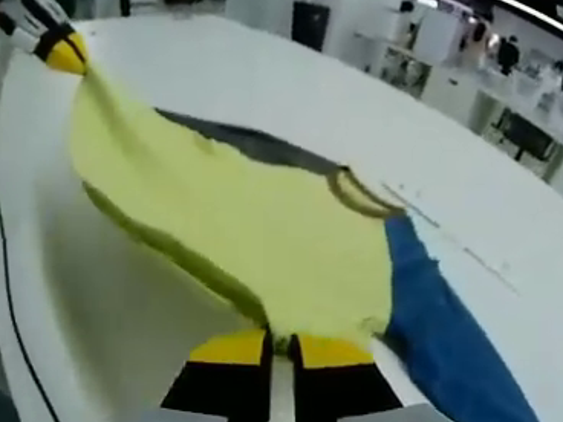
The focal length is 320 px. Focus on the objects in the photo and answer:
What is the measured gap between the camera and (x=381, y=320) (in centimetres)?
31.3

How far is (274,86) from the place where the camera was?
798 millimetres

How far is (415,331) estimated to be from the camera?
30.8cm

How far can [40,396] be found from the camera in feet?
0.584

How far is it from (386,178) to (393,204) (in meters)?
0.077

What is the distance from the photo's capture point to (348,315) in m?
0.310

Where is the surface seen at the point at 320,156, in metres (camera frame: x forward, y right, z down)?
(0.546, 0.067, -0.092)

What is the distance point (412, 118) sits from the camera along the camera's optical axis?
2.757 ft

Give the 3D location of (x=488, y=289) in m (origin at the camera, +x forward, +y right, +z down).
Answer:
(0.379, 0.289, 0.116)

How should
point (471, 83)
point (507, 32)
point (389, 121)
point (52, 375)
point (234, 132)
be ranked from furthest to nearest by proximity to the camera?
point (507, 32) > point (471, 83) > point (389, 121) > point (234, 132) > point (52, 375)

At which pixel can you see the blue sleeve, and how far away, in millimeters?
[456,357], 289 millimeters

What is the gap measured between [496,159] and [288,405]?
2.832ft

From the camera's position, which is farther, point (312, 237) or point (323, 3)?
point (323, 3)

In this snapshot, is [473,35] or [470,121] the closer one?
[470,121]

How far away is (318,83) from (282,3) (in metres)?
1.491

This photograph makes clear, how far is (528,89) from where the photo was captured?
1606 mm

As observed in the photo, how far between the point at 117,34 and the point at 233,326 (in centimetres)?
127.0

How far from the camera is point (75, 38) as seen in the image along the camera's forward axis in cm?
26.7
